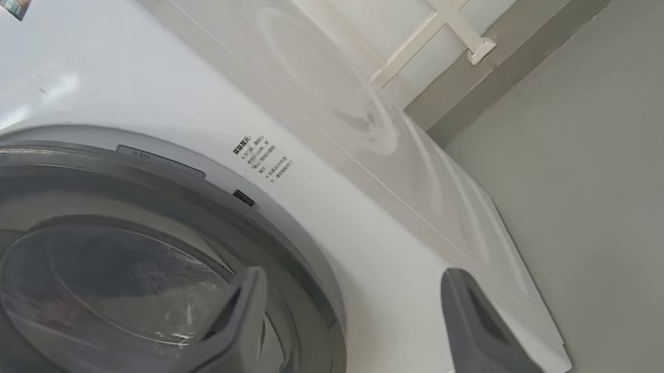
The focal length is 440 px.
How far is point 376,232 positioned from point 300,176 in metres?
0.092

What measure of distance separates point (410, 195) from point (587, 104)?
0.578 metres

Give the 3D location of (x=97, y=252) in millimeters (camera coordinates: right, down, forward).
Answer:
(-279, 78, 521)

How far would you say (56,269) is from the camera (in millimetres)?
526

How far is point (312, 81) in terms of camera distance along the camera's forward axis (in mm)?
529

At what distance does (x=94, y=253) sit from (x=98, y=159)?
229 mm

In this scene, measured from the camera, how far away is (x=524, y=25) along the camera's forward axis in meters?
1.151

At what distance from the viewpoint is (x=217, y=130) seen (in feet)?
1.252

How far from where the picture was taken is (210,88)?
0.365 meters

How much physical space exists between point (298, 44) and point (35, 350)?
0.503 metres

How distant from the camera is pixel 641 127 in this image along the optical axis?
0.726 metres

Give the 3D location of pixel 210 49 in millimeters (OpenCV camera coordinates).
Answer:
(-99, -110, 378)

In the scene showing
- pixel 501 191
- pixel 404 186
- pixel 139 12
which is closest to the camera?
pixel 139 12

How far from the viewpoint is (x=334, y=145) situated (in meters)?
0.434

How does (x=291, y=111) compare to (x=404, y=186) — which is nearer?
(x=291, y=111)

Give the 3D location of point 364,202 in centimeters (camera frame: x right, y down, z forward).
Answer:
(3.0, 1.5, 40.9)

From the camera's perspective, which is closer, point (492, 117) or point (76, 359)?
point (76, 359)

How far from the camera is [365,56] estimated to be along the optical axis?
4.386 feet

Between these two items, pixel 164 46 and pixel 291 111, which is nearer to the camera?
pixel 164 46

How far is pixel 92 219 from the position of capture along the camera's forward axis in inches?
16.05

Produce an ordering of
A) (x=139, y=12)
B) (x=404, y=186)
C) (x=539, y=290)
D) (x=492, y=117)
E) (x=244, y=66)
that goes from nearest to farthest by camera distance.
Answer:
(x=139, y=12) → (x=244, y=66) → (x=404, y=186) → (x=539, y=290) → (x=492, y=117)

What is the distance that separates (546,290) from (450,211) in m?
0.223

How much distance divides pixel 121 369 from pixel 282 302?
0.324 meters
